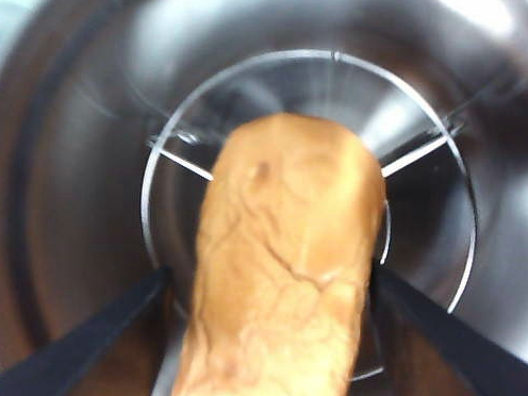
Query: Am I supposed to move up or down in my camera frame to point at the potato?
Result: Up
